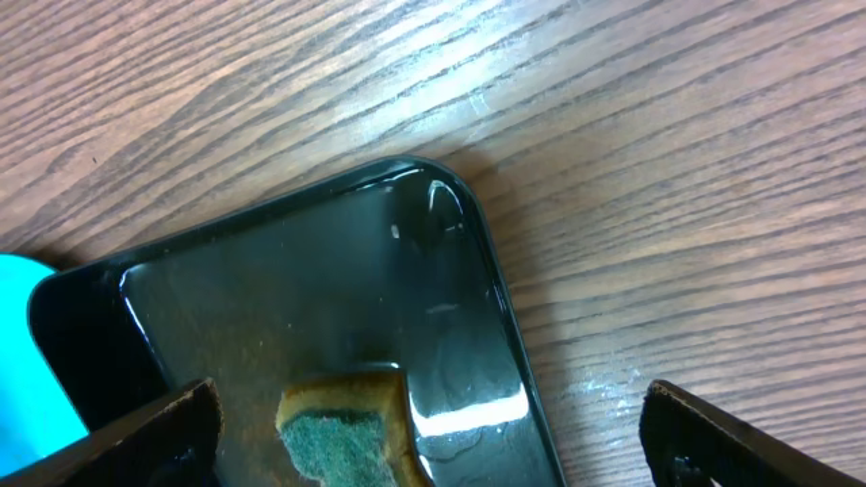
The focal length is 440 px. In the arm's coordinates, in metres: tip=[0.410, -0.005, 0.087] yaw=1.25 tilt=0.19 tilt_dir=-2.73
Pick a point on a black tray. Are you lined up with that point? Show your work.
Black tray: at (271, 311)
Going straight down, the gripper lands at: (457, 267)
Error right in the picture ~ -0.083 m
Error up in the picture ~ -0.026 m
Picture right, in the arm's axes = (cos(yaw), sin(yaw)) = (cos(1.25), sin(1.25)) = (0.315, 0.949)
Picture up, in the arm's axes = (-sin(yaw), cos(yaw)) = (-0.949, 0.315)
Move = error right * picture right + error up * picture up = -0.083 * (0.315, 0.949) + (-0.026) * (-0.949, 0.315) = (-0.001, -0.087) m
New position = tip + move = (0.410, -0.005) + (-0.001, -0.087) = (0.409, -0.092) m
Length of the move = sqrt((-0.001)**2 + (-0.087)**2) = 0.087 m
Lined up (within 0.02 m)? 0.087 >= 0.02, so no
